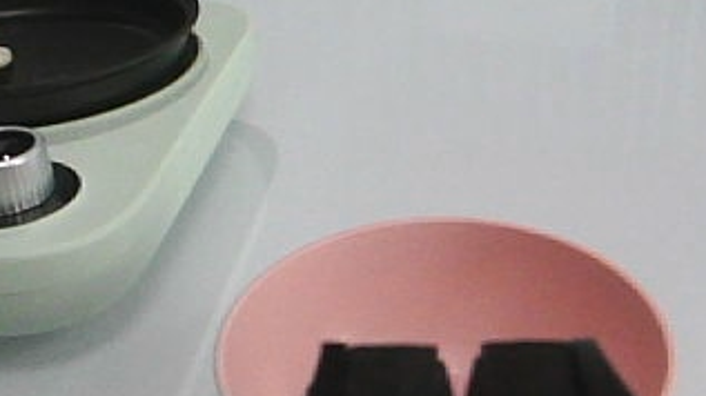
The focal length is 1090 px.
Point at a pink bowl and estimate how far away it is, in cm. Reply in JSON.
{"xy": [453, 285], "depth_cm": 38.6}
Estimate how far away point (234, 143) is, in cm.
56.8
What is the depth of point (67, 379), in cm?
39.9
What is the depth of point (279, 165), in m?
0.547
